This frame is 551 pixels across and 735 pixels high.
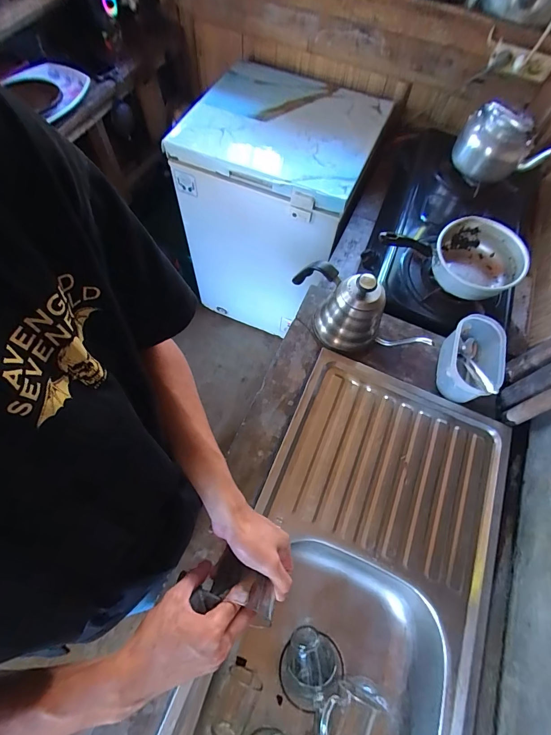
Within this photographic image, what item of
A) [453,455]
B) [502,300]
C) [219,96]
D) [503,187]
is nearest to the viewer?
[453,455]

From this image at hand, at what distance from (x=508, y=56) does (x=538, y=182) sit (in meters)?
0.389

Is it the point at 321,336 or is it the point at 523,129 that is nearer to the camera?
the point at 321,336

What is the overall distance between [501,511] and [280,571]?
0.469 metres

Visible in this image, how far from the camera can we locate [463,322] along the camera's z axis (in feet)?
2.330

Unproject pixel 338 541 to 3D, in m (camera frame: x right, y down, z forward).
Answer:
(0.106, 0.291, 0.579)

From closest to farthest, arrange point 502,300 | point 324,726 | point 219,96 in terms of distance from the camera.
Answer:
point 324,726, point 502,300, point 219,96

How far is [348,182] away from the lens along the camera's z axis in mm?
984

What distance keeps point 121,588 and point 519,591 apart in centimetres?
60.0

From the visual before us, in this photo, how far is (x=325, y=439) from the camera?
65.8 cm

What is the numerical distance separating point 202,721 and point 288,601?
0.208 metres

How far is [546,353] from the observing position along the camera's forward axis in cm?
63.9

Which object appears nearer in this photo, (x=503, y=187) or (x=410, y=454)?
(x=410, y=454)

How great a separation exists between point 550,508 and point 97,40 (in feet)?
5.834

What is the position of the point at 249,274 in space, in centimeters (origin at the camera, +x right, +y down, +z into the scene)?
(-11.0, -39.5, 147.3)

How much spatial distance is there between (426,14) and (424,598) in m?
1.417

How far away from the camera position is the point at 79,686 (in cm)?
31.5

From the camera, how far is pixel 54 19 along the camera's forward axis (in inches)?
43.43

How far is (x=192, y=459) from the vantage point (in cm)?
41.2

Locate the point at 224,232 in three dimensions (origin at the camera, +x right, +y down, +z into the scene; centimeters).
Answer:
(-19.6, -51.7, 132.7)

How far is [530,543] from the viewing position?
1.900 feet

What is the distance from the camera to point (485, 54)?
980 millimetres

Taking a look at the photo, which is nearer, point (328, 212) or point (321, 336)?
point (321, 336)
